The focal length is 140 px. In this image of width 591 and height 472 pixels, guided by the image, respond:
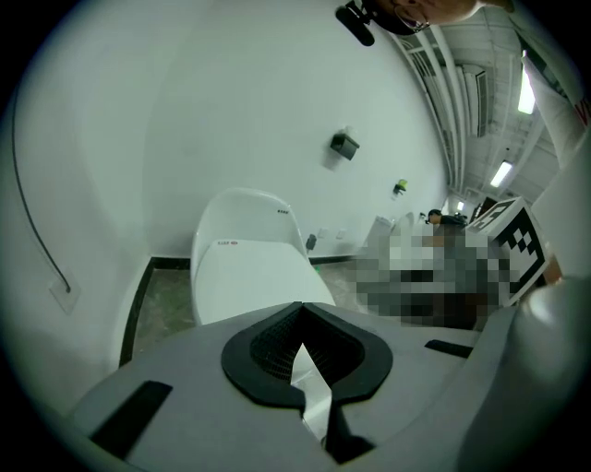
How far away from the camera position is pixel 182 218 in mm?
645

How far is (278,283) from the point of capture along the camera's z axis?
379mm

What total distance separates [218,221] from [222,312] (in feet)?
0.99

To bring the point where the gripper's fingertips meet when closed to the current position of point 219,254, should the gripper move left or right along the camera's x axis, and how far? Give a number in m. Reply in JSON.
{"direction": "left", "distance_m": 0.241}

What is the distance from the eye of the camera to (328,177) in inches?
39.03

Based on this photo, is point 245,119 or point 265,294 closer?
point 265,294

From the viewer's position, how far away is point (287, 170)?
0.83 metres

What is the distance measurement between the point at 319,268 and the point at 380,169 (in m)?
1.20

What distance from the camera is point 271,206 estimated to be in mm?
556

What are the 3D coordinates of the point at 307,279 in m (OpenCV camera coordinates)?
(0.028, 0.148, 0.430)

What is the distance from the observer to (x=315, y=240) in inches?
37.91

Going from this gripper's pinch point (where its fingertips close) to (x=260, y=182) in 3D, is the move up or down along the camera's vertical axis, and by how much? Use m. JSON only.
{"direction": "up", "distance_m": 0.359}

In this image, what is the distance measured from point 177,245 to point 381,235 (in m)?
1.48

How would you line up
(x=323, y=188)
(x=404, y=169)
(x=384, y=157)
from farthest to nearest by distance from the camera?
(x=404, y=169) → (x=384, y=157) → (x=323, y=188)

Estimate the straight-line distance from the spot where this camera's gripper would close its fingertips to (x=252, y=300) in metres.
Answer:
0.25

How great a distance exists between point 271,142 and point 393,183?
1528 mm

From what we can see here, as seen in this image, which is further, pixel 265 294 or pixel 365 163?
pixel 365 163

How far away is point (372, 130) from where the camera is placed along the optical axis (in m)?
0.96

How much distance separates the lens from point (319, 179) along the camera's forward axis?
966 mm

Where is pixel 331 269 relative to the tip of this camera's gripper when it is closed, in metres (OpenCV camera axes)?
(0.330, 0.322, 1.289)

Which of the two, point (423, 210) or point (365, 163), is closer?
point (365, 163)

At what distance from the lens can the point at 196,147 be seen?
0.53 m

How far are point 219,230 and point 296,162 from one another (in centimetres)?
64.3

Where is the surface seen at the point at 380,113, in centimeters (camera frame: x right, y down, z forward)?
(73.7, -107.3, 90.8)

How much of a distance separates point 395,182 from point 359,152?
0.84 m

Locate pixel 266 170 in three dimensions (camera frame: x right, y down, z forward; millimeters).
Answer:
(-187, -372, 766)

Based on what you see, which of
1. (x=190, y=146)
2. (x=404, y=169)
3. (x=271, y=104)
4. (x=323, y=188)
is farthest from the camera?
(x=404, y=169)
